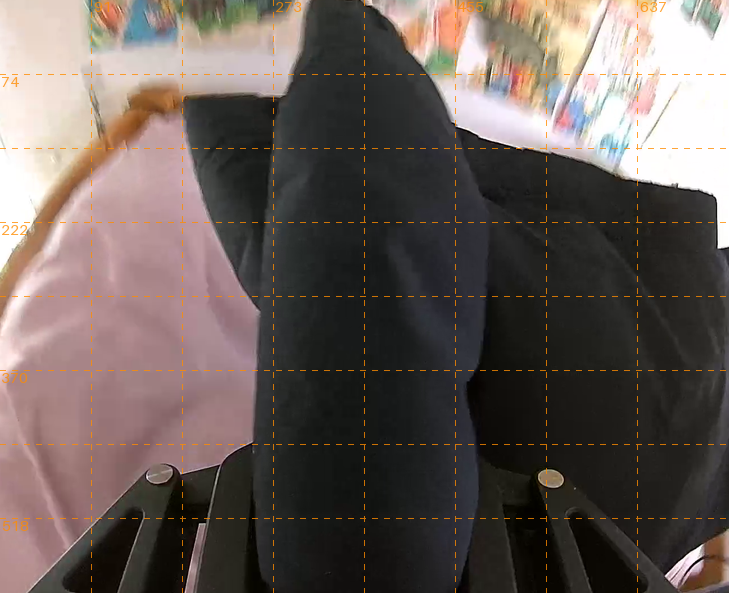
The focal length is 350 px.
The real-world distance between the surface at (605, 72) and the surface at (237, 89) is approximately 31 inches.
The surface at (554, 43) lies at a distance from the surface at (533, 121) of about 8 inches.
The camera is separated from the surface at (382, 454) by 2 inches.
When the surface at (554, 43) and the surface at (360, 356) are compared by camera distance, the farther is the surface at (554, 43).
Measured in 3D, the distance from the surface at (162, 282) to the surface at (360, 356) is 11 inches.
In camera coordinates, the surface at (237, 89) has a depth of 22 inches.
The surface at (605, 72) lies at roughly 19 inches from the camera.
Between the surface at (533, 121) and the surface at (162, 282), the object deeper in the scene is the surface at (533, 121).
